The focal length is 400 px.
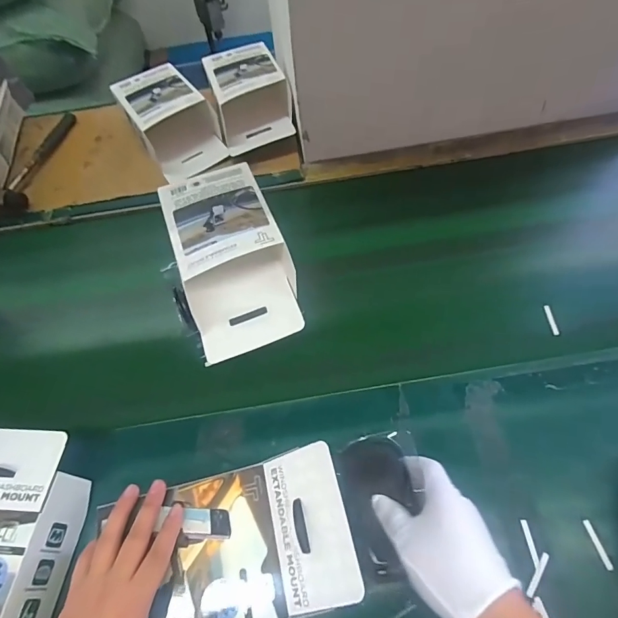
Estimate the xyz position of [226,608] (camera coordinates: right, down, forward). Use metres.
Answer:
(-0.074, 0.268, 0.359)

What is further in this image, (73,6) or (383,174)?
(73,6)

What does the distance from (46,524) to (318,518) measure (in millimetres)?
292

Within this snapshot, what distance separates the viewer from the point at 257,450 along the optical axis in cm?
49.5

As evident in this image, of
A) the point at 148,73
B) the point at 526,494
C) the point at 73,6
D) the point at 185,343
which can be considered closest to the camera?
the point at 526,494

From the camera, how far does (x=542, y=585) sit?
1.331ft

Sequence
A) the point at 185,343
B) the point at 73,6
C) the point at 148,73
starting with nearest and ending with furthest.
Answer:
the point at 185,343 → the point at 148,73 → the point at 73,6

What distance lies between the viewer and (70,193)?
77.1 cm

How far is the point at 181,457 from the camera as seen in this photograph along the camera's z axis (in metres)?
0.501

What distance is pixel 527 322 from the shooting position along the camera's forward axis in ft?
1.844

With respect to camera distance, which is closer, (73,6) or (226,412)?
(226,412)

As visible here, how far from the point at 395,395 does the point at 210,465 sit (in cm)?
24.7

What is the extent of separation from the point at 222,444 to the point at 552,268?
55.6cm

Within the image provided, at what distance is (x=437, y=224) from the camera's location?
28.89 inches

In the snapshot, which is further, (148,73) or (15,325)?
(148,73)

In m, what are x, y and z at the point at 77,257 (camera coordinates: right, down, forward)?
(-0.413, -0.093, 0.715)

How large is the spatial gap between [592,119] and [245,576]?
93.6 centimetres

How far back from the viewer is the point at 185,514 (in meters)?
0.397

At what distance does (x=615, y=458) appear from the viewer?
463 millimetres

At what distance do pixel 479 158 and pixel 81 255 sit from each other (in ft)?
2.465

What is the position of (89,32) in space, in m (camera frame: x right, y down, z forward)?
(-0.772, -0.973, 1.407)

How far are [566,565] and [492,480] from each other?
100mm

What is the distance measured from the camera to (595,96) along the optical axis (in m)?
0.739
